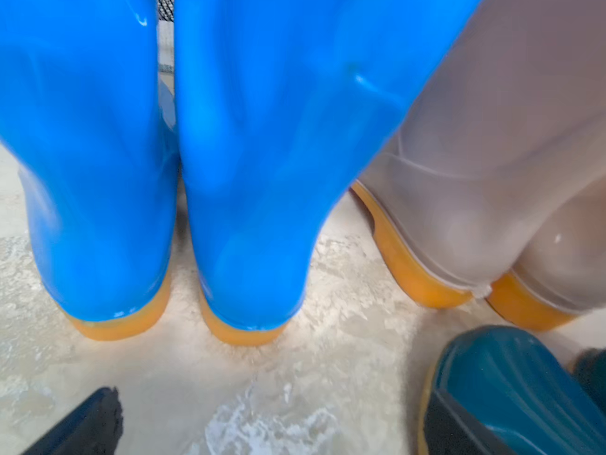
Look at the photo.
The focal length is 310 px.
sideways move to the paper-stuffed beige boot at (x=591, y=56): Right: 11cm.
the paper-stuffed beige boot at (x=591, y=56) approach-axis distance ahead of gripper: 6cm.
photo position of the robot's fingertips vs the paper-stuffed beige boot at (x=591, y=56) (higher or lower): Lower.
